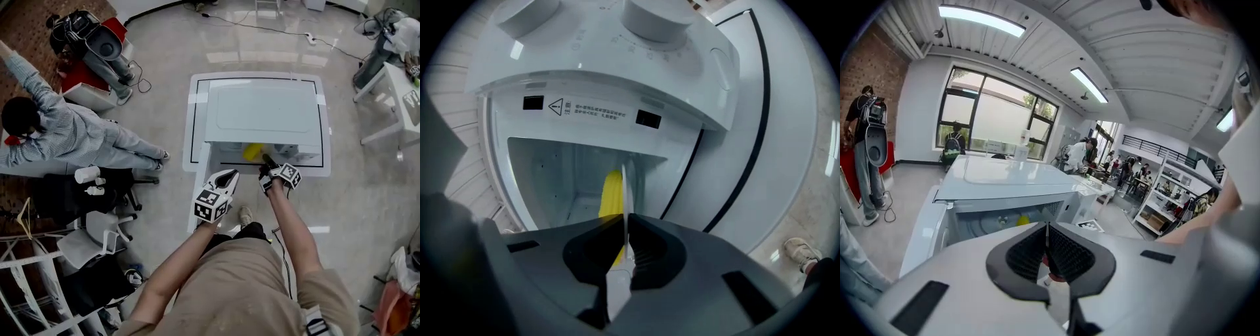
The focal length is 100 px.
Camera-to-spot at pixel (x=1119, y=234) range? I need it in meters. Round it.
1.6 metres

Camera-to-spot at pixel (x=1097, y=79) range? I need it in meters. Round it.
1.8 metres

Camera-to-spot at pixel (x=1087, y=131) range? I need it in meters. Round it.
4.6 metres

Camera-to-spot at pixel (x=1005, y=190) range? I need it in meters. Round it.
0.2 metres

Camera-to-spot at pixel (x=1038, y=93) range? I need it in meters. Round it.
2.9 metres

